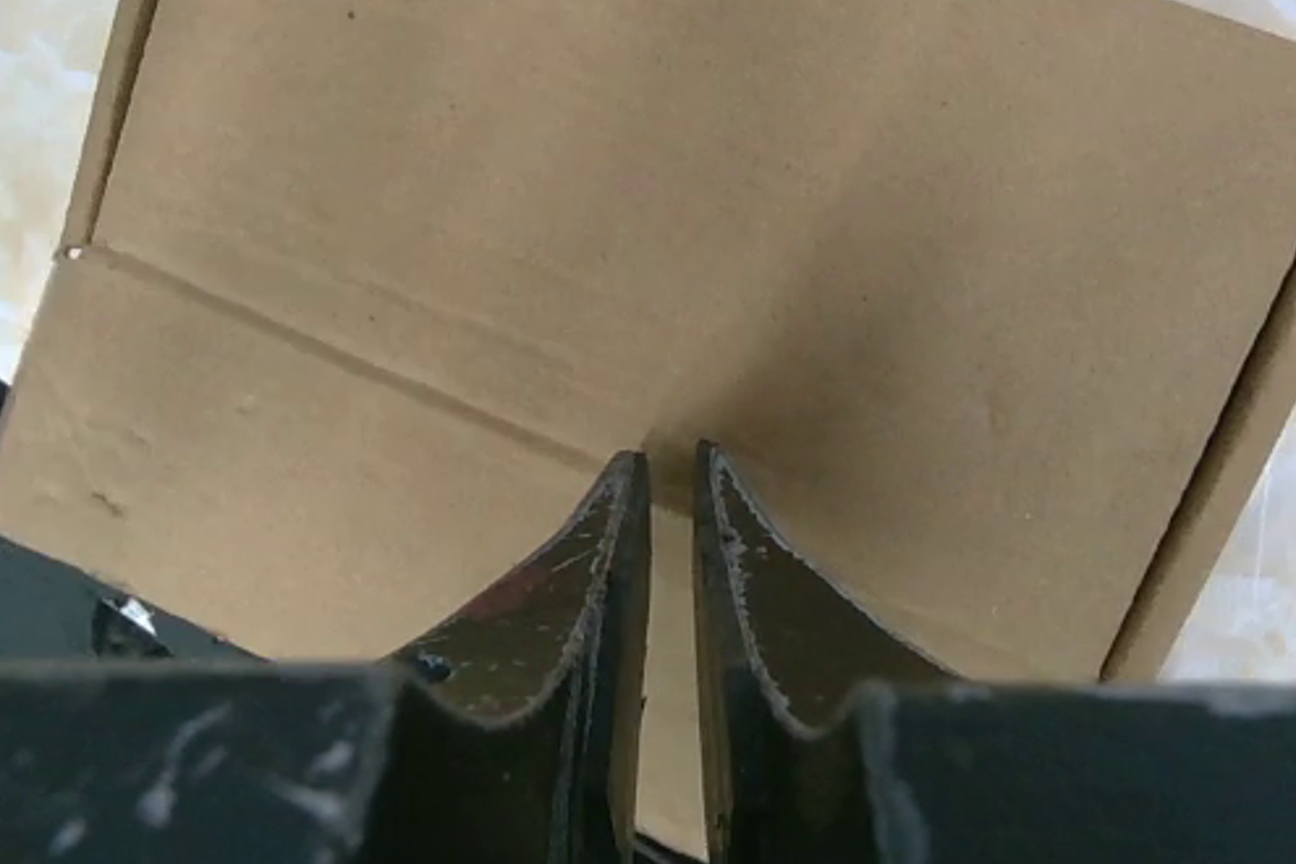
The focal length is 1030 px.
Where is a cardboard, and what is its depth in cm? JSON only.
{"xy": [538, 132], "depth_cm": 15.1}
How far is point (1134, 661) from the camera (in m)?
0.14
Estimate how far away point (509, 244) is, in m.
0.15
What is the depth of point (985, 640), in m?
0.14
